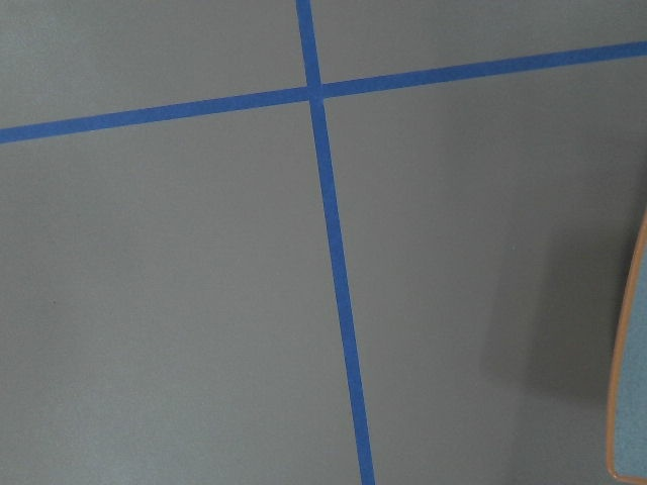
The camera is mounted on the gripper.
How far are the surface at <598, 432> and the surface at <117, 109> from each other in centimetres? Just the number.
42.1
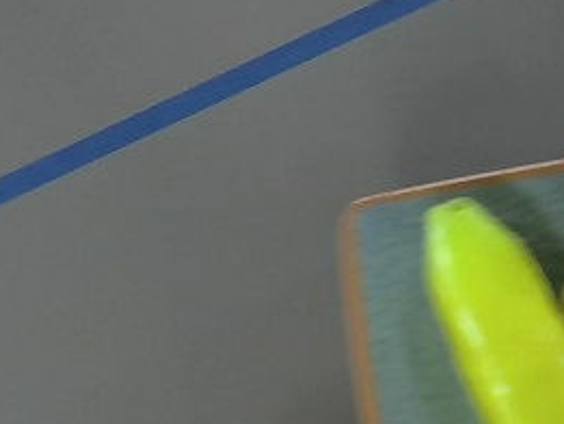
How far are the surface at <269, 141> and the surface at <247, 135> from each other in centimetres? Just the number.
0.9
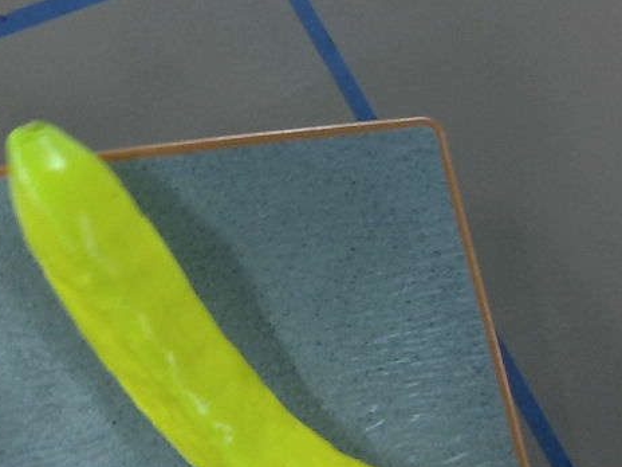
How far are the surface at <232, 165> and the surface at <189, 187> from each other in centimetres? Just the number.
1.8
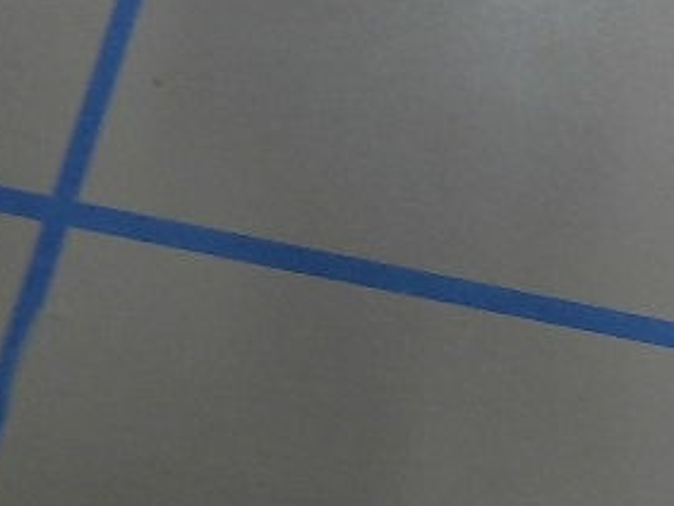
How far are the surface at <337, 260> and the surface at <596, 504> from each other in centimetres? Just the number.
13.0
